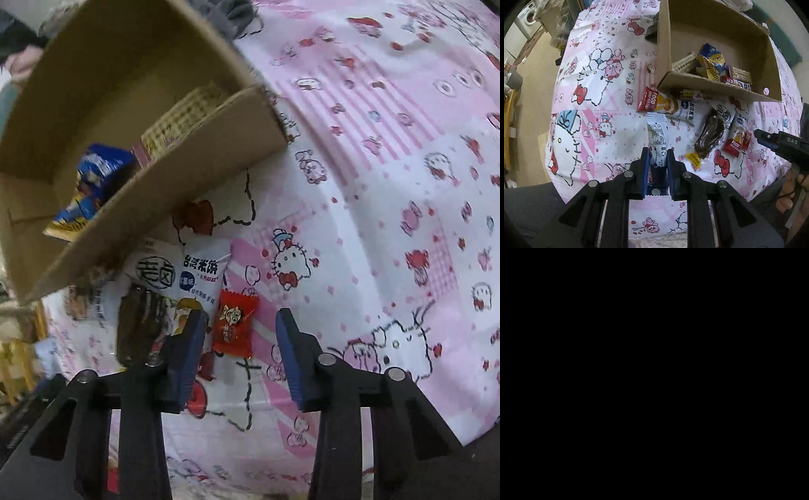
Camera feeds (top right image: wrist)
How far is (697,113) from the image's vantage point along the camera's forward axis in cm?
20.7

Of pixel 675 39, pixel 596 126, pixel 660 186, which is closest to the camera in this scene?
pixel 660 186

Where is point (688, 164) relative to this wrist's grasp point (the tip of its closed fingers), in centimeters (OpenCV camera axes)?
(5.3, 3.6, 5.4)

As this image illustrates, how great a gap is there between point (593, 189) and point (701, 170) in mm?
178

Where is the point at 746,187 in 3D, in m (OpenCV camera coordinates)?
(0.208, 0.151, 0.182)

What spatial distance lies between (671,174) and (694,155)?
0.121m

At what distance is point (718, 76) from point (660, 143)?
0.564 feet

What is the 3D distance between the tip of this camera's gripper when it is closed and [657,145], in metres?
0.021

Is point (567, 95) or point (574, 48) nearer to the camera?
point (567, 95)

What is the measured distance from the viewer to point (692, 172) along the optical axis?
0.598ft

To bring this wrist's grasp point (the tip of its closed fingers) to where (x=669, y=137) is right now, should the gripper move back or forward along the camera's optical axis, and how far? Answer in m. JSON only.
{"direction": "forward", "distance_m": 0.060}

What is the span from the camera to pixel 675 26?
0.201 m

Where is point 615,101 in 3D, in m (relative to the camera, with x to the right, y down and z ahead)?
(-0.070, -0.035, 0.184)

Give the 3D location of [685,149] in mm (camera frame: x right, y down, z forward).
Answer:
(47, 46, 190)

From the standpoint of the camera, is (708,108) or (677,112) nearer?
(677,112)

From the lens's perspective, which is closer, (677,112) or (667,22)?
(667,22)

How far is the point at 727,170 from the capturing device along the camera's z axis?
0.192m

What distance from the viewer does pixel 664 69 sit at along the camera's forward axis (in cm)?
12.8

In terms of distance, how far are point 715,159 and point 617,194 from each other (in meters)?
0.192

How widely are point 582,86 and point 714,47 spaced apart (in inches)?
10.90

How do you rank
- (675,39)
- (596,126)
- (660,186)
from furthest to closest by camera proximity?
(675,39) > (596,126) > (660,186)

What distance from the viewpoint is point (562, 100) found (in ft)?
0.585

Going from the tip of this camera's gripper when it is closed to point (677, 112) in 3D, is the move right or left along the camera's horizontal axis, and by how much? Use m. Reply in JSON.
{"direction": "right", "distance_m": 0.032}

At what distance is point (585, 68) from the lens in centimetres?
19.1

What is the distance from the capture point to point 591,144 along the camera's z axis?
0.552 ft

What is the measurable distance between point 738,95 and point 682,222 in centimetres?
27.1

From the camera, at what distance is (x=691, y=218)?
1.58 inches
